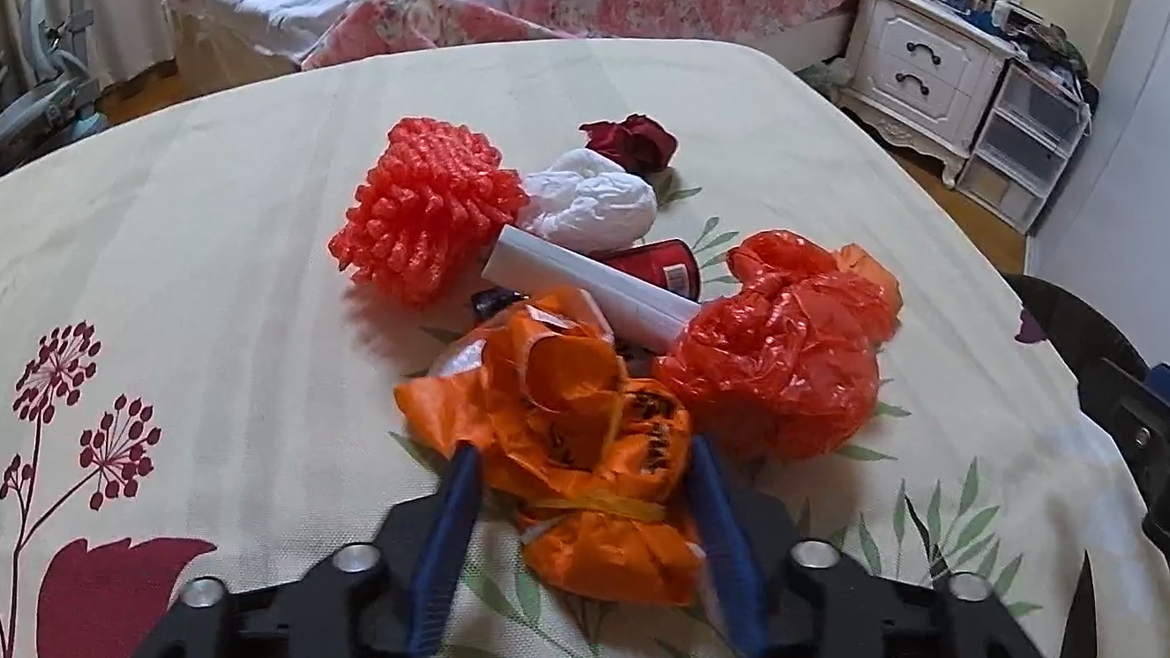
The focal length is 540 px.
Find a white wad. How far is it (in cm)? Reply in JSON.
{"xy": [595, 198], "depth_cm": 15.9}
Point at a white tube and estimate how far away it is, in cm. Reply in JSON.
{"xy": [595, 281], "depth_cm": 14.2}
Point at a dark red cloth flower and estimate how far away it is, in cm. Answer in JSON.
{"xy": [630, 140], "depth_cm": 21.5}
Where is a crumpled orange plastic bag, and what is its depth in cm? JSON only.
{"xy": [577, 424], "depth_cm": 11.0}
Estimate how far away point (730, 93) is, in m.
0.310
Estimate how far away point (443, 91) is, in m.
0.290
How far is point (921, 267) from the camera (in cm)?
21.0
